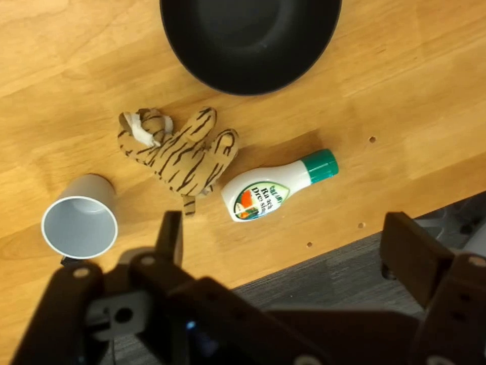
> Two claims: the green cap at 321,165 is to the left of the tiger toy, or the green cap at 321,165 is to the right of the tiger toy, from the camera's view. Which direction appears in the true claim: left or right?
right
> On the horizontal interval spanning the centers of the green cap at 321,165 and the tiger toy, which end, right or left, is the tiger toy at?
left
